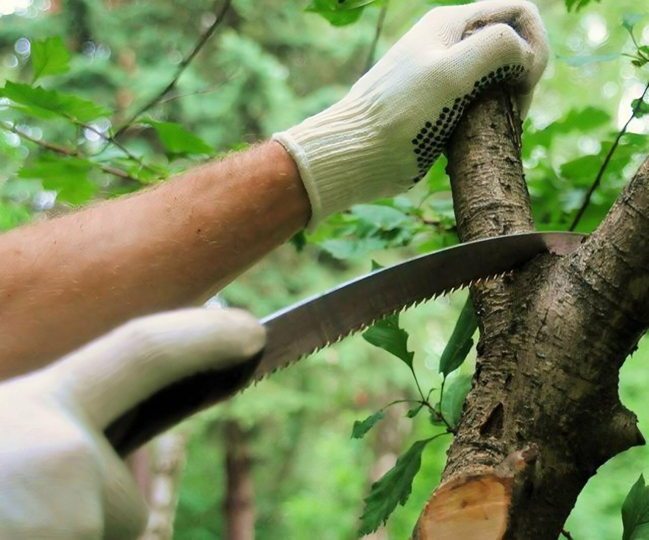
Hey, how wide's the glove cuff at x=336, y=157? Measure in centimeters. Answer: My estimate is 9.6 cm.
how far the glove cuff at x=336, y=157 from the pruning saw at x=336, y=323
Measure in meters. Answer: Somewhere around 0.267 m.
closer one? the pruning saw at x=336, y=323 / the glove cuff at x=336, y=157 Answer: The closer one is the pruning saw.
